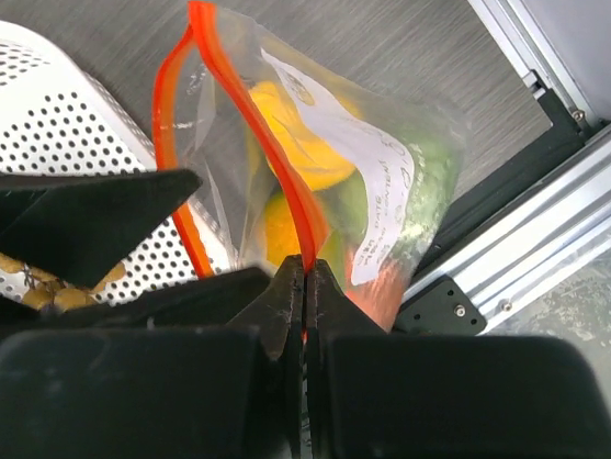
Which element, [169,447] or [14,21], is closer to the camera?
[169,447]

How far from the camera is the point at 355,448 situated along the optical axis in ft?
0.104

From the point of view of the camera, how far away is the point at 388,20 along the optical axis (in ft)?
1.167

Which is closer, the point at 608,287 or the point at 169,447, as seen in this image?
the point at 169,447

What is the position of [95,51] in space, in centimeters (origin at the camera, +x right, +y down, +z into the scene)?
(-18.2, -15.5, 37.0)

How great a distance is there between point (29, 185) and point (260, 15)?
0.839ft

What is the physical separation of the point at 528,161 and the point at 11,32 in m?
0.431

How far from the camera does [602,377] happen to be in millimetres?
441

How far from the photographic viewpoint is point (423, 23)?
0.356 m

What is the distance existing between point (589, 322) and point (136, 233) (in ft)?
1.427

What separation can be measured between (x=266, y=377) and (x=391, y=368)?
17mm

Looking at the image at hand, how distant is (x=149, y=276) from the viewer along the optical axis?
0.420 meters

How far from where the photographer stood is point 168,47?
1.205 ft

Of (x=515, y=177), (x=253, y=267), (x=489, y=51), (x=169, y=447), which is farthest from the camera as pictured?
(x=515, y=177)

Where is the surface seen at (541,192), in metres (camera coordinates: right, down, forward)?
(0.222, -0.035, 0.395)

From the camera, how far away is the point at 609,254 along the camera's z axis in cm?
40.4

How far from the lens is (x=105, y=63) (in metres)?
0.372

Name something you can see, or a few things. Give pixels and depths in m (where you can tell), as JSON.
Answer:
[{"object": "aluminium rail", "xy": [555, 238], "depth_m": 0.404}, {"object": "zip-top bag", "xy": [347, 161]}]
